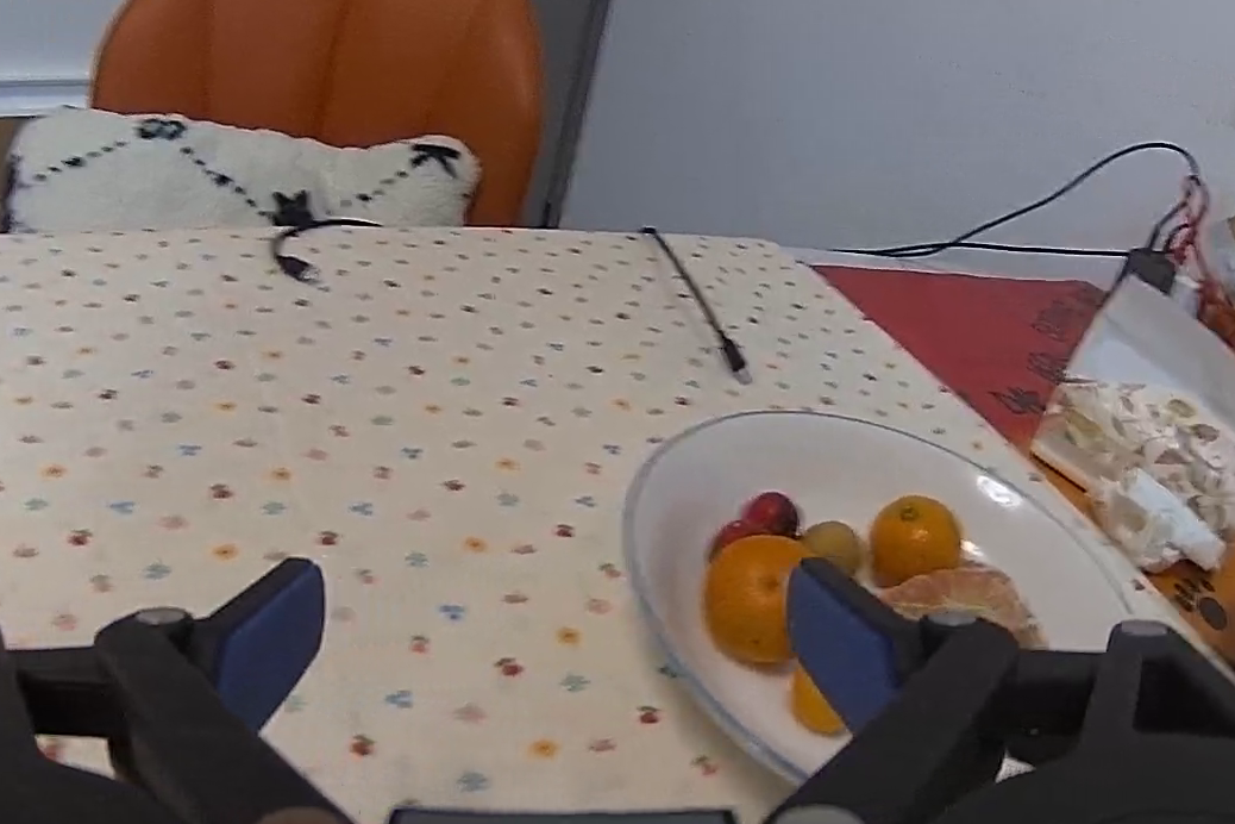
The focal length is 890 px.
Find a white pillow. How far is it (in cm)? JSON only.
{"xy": [83, 170], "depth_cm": 73.6}
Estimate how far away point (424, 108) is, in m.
0.890
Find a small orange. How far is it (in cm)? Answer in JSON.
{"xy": [745, 590], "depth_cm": 27.1}
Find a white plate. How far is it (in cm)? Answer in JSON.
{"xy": [838, 467], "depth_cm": 36.2}
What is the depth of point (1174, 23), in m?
0.742
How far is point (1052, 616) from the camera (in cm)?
30.6
